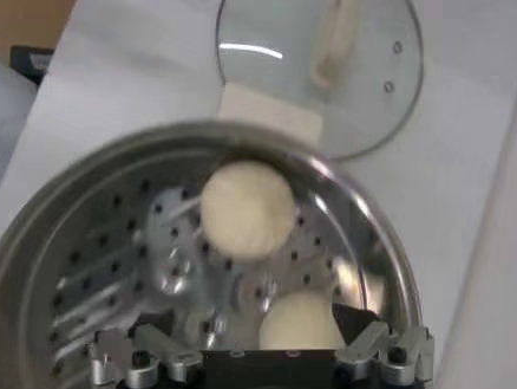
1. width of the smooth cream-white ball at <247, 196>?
Width-wise, the smooth cream-white ball at <247, 196> comes in at 7.1 centimeters.
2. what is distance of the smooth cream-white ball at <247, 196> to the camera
Seen from the camera, the smooth cream-white ball at <247, 196> lies at a depth of 28.4 centimeters.
